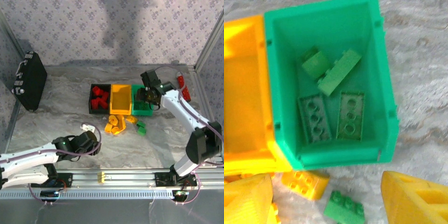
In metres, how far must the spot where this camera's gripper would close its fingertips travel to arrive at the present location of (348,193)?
0.176

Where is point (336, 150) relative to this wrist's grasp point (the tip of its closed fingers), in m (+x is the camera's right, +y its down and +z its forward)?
(0.005, 0.009, 0.119)

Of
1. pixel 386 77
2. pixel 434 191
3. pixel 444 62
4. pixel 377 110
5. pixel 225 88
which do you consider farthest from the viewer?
pixel 225 88

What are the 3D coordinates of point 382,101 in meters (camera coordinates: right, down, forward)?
(0.046, -0.011, 0.186)

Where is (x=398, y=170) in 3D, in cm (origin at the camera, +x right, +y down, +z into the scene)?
(8.3, 7.7, 24.6)

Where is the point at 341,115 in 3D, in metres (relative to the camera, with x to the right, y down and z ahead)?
(0.007, 0.005, 0.235)

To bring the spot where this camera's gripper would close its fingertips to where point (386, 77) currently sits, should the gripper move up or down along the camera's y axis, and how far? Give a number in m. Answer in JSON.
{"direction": "up", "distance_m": 0.069}

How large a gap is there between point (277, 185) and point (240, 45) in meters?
0.200

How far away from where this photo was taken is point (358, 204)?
0.781 ft

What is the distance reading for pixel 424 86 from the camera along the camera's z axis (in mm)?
249

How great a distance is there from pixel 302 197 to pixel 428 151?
18.3 centimetres

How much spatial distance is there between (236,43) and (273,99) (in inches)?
4.08

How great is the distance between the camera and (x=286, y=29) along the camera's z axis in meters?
0.207

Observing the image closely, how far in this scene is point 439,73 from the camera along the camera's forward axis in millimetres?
248

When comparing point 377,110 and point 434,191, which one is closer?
point 434,191

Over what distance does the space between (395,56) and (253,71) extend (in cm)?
20.6

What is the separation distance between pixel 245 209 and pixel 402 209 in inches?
2.32

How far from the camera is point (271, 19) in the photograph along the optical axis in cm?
18.9

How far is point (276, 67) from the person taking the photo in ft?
0.606

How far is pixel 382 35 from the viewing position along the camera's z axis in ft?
0.588

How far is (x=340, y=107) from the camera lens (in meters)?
0.235

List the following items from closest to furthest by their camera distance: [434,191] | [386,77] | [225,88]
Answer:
[434,191] → [386,77] → [225,88]

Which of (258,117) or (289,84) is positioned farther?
(258,117)

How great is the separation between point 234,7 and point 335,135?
0.852 ft

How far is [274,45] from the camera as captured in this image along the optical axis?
7.36 inches

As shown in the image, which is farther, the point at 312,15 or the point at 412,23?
the point at 412,23

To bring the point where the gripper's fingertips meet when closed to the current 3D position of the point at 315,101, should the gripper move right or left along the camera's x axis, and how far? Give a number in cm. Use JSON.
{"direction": "left", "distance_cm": 2.2}
